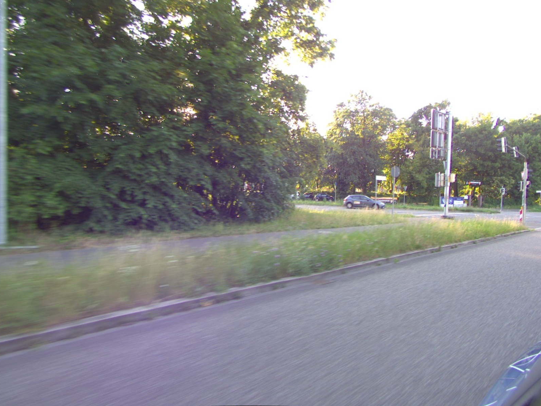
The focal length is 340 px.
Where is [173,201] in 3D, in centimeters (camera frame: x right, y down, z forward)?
(-307, -4, 1043)

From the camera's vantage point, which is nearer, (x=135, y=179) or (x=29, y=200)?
(x=29, y=200)

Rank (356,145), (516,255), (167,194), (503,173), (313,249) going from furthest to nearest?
(503,173) → (356,145) → (167,194) → (516,255) → (313,249)

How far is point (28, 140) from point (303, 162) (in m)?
13.9

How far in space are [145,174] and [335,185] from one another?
5944 cm

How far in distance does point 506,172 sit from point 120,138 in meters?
62.2

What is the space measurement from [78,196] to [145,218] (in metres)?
1.86

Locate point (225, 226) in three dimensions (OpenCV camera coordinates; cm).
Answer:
(-163, 81, 1187)

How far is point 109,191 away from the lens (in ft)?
31.6

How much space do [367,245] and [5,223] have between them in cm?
875

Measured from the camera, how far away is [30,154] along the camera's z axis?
863 cm

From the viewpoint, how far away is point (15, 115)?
28.2ft

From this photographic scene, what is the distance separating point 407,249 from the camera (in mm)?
9120

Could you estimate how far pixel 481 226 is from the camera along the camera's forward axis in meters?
13.4

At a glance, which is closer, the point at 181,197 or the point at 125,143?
the point at 125,143

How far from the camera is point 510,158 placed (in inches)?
2181

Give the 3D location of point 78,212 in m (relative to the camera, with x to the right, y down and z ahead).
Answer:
(-5.52, 0.27, 9.37)

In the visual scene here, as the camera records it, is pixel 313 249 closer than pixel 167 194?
Yes

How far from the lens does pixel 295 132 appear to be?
2252 cm

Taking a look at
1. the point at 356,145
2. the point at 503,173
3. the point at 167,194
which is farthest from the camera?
the point at 503,173

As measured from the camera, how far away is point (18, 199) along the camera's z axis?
764cm

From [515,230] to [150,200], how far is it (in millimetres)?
15527

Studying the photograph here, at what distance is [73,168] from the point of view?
8.94 meters
